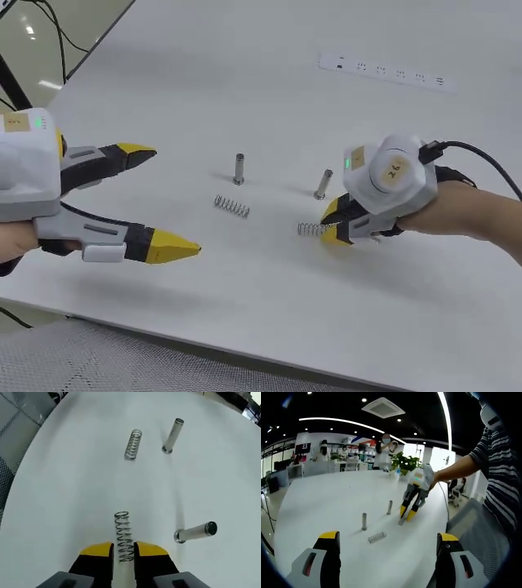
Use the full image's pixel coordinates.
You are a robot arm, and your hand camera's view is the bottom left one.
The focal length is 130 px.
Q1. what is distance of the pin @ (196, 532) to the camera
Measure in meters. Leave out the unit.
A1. 0.099

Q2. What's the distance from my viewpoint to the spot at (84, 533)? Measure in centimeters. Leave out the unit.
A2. 12.5

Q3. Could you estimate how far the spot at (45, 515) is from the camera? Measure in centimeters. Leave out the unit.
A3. 12.7

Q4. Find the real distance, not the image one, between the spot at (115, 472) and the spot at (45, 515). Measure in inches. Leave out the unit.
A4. 3.9

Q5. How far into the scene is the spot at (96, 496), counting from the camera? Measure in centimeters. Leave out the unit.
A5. 14.5

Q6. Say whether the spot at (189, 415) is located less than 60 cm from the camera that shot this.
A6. yes

